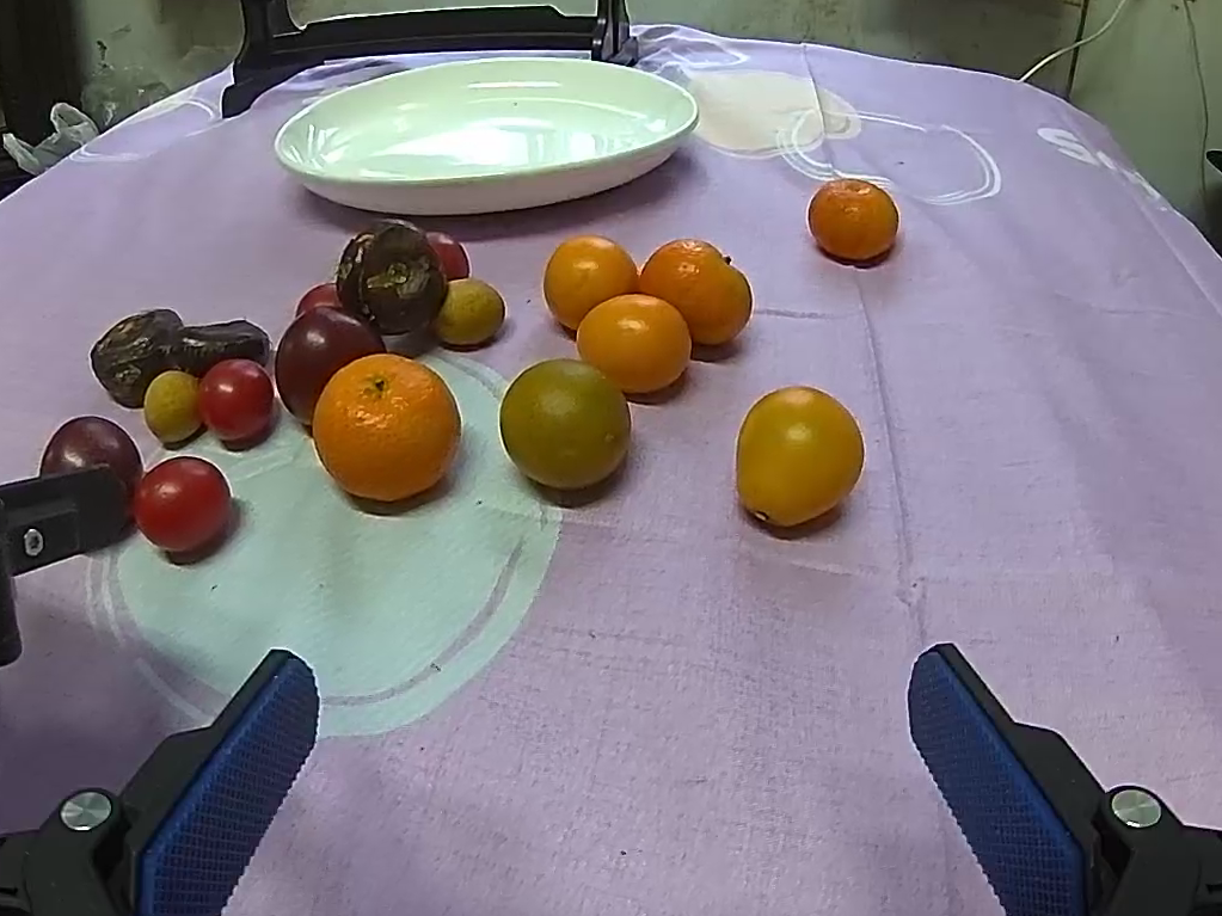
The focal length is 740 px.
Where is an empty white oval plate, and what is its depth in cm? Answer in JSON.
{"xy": [489, 136], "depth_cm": 44.2}
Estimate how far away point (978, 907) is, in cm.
12.6
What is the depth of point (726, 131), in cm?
45.5
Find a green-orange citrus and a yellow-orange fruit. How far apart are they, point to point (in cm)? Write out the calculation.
Green-orange citrus: at (566, 423), depth ≈ 20.6 cm
Yellow-orange fruit: at (799, 455), depth ≈ 19.8 cm
Offset across the image ≈ 6.5 cm
Depth offset = 20.6 - 19.8 = 0.8 cm
Distance = sqrt(offset across the image^2 + depth offset^2) = sqrt(6.5^2 + 0.8^2) = 6.5 cm
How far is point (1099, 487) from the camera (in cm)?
21.7
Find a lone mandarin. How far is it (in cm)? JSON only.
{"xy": [853, 220], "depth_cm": 31.9}
